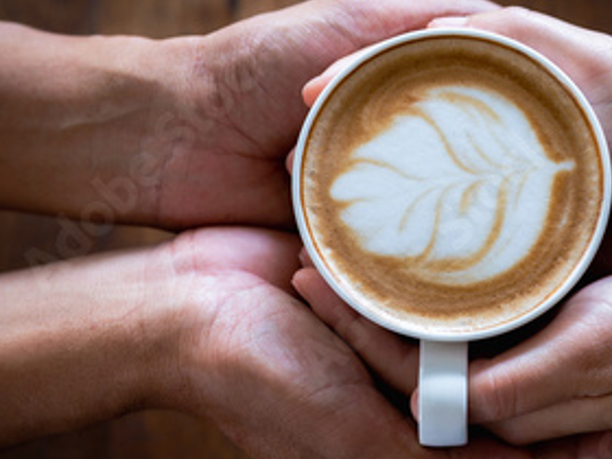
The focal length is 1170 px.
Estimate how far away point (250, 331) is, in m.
0.389
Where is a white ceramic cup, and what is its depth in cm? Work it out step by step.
Location: (446, 344)
Opposite edges: (433, 444), (464, 29)
Span in pixels = √((464 - 433)² + (444 - 29)²) = 416 px
Physical span ≈ 12.5 cm
Distance = focal length × physical span / span in pixels = 1170 × 12.5 / 416 = 35.2 cm
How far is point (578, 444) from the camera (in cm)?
41.0
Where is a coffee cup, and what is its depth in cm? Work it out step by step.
Location: (451, 195)
Opposite edges: (442, 444), (460, 29)
Span in pixels = √((460 - 442)² + (444 - 29)²) = 415 px
Physical span ≈ 12.9 cm
Distance = focal length × physical span / span in pixels = 1170 × 12.9 / 415 = 36.4 cm
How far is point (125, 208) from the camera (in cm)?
43.4
